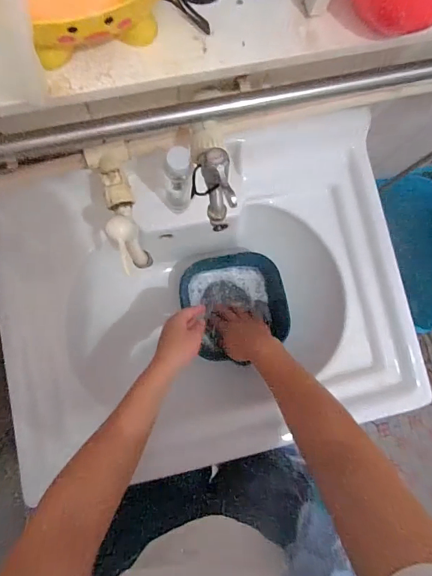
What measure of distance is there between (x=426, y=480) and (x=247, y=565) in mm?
1429

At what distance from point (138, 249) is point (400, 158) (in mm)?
678

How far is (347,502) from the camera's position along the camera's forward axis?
38.0 cm

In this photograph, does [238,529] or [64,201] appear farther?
[64,201]

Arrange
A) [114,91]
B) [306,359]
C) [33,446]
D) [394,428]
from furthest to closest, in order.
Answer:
[394,428], [306,359], [33,446], [114,91]

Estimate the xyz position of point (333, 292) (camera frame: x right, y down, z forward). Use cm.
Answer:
(19.5, 0.6, 61.3)

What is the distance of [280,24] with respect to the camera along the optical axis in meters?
0.25

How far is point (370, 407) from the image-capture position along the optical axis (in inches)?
23.42

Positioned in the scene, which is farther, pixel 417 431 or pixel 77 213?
pixel 417 431

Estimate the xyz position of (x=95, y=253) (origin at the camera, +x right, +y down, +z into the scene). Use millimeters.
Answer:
(-193, -57, 567)

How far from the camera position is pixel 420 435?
1.42 meters

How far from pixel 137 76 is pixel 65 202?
0.33m

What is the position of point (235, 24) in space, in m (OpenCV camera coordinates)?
(0.014, -0.187, 0.244)

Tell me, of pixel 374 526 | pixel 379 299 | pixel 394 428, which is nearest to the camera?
pixel 374 526

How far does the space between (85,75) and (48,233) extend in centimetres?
33.9

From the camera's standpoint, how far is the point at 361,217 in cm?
58.4

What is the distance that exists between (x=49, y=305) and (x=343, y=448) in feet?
1.43

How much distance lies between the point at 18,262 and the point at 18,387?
17.6 centimetres

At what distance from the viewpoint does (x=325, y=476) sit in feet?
1.32

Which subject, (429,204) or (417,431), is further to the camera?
(417,431)

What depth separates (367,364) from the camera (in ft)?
1.94

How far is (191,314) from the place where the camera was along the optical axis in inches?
20.80

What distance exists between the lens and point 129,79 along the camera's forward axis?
23.6 cm
